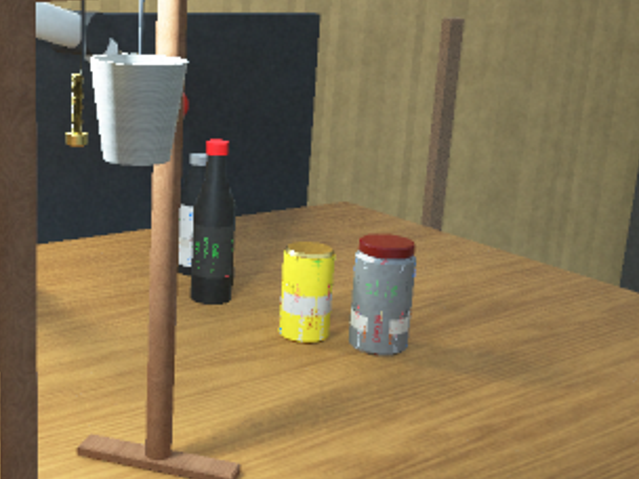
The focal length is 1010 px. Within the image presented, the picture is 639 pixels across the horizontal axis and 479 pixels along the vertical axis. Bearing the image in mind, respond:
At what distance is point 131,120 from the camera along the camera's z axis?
749mm

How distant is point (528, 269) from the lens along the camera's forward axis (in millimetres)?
1726

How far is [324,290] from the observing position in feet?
4.281

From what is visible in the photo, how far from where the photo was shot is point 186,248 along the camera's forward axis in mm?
1547

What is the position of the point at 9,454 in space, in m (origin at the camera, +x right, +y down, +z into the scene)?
(-0.208, 0.145, 0.661)

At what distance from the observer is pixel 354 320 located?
1303mm

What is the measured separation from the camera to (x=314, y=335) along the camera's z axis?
1.314 m

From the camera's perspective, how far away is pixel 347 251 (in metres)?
1.757

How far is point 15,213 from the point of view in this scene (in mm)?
617

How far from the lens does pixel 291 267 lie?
1.296 meters
